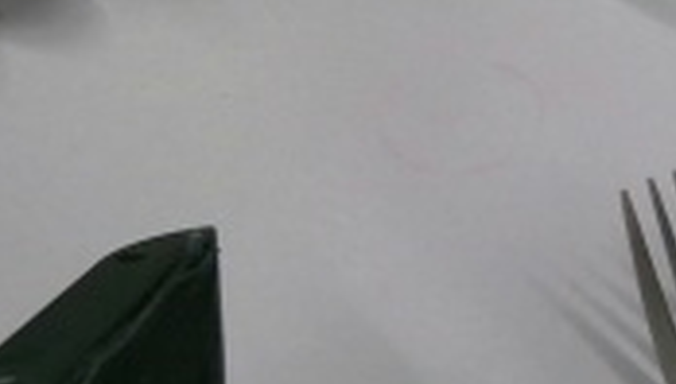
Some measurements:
Is pixel [363, 137] more remote from the camera than pixel [382, 281]?
A) No B) Yes
B) Yes
Is pixel [584, 327] more remote from the camera than pixel [464, 145]?
A) Yes B) No
B) No
distance from camera to pixel [421, 157]?
A) 12.9 centimeters B) 18.8 centimeters C) 27.5 centimeters
B) 18.8 centimeters
What's the camera depth reading for pixel [452, 160]?
A) 18.6 centimeters B) 27.6 centimeters
A) 18.6 centimeters
Please report the distance between the lens and pixel [530, 188].
A) 36.3 centimeters B) 17.6 centimeters
B) 17.6 centimeters
How far is it from pixel [452, 160] over to pixel [530, 188]?
1.9 centimeters
Not the pixel distance, the real one: how far is pixel [363, 137] from pixel [464, 145]?
A) 1.2 centimeters B) 2.4 centimeters
B) 2.4 centimeters
